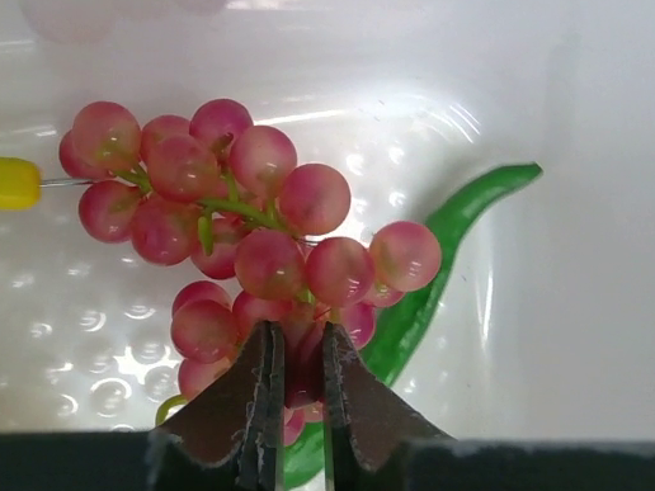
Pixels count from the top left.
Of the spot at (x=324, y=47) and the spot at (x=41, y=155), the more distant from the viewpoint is the spot at (x=324, y=47).
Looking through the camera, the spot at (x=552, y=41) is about 9 in away.
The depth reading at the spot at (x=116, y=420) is 8 in.
